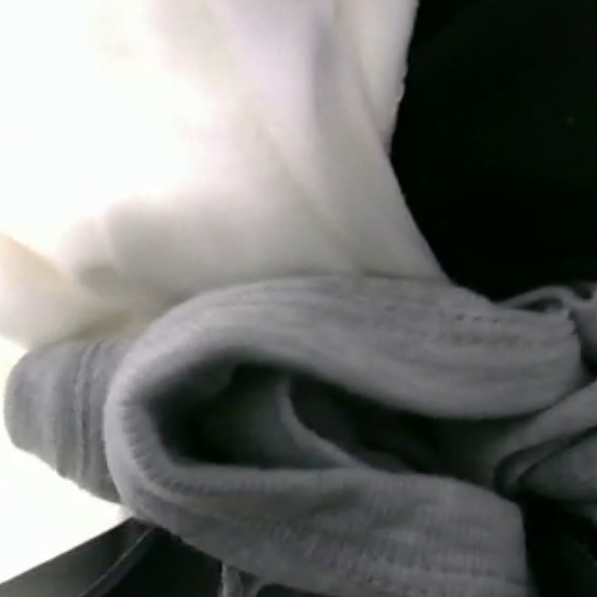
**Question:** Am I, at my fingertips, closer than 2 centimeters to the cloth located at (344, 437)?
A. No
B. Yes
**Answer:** A.

